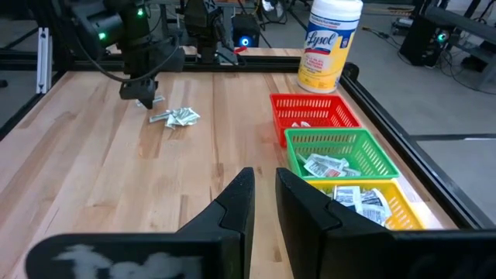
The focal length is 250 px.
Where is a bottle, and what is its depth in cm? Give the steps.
Location: (335, 15)
Opposite edges: (305, 39), (349, 49)
Span in the image = sqrt((349 - 305)**2 + (49 - 39)**2) = 45 px
Physical span ~ 10.3 cm
Depth = focal length * physical span / span in the image = 250 * 10.3 / 45 = 57.2 cm
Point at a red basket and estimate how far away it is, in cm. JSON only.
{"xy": [321, 109], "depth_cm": 54.3}
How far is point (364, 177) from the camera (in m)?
0.358
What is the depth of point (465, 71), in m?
3.088
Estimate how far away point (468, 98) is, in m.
2.663
